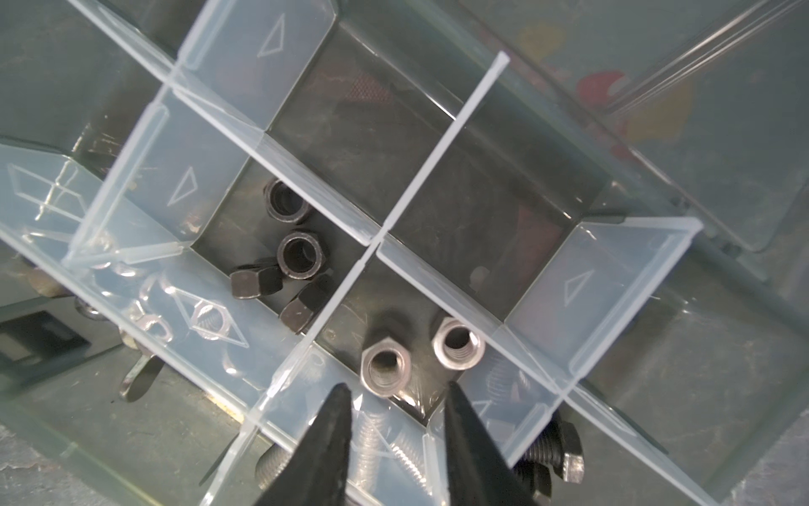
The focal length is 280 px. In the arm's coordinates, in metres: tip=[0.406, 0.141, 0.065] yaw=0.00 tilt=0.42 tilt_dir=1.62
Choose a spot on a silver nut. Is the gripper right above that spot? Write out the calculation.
Silver nut: pixel (386, 357)
Going straight down, the gripper lands at: (396, 352)
Gap right in the image ≈ -0.005 m
Gap up in the image ≈ -0.005 m
Image right, in the arm's axes = (cos(yaw), sin(yaw)) = (cos(0.00), sin(0.00)) = (1.000, 0.000)
Image up, in the arm's axes = (-sin(yaw), cos(yaw)) = (0.000, 1.000)
Move = gap right × image right + gap up × image up = -0.005 × (1.000, 0.000) + (-0.005) × (0.000, 1.000) = (-0.005, -0.005) m
Target = tip + move = (0.406, 0.141) + (-0.005, -0.005) = (0.401, 0.136) m
Length of the move = √((-0.005)² + (-0.005)²) = 0.007 m
Lined up (within 0.02 m)? 0.007 < 0.02, so yes
